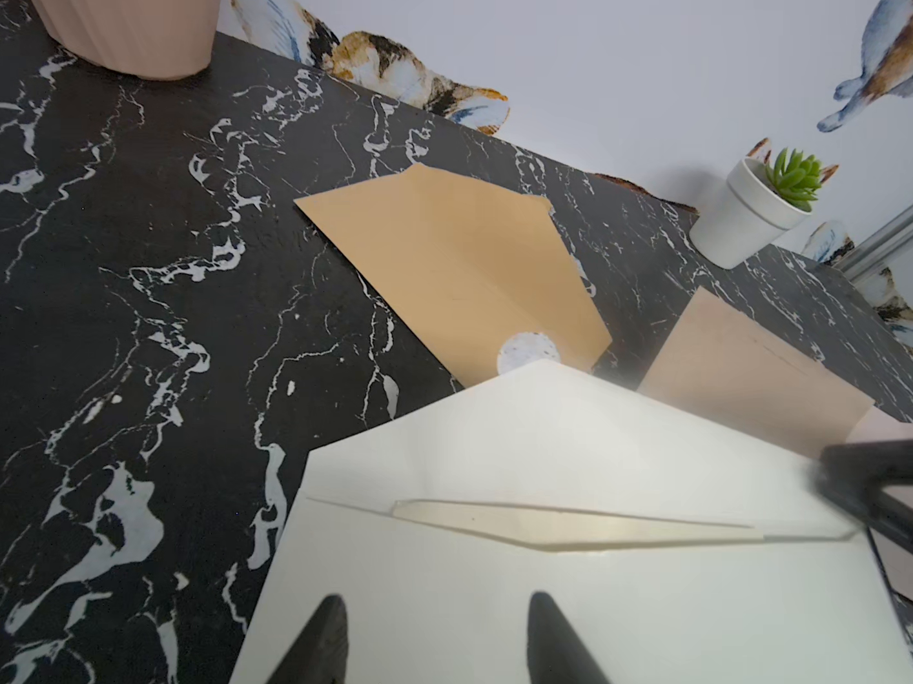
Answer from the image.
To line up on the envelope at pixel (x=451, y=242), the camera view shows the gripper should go up.
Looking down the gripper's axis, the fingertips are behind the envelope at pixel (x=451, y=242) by 283 mm.
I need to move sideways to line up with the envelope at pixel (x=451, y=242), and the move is 8 mm to the right.
